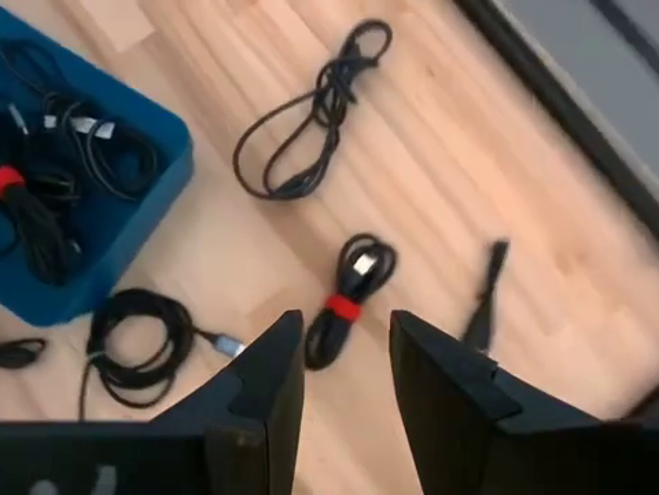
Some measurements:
In the real scene, point (x=114, y=329) and point (x=529, y=283) are separated by 373 mm, point to point.
Between point (x=547, y=151) and point (x=114, y=329), the greater distance from the camera belongs to point (x=547, y=151).
Point (x=187, y=58) appears at a camera distance of 418 mm.
From the lens, point (x=245, y=168) is about 406 mm away.
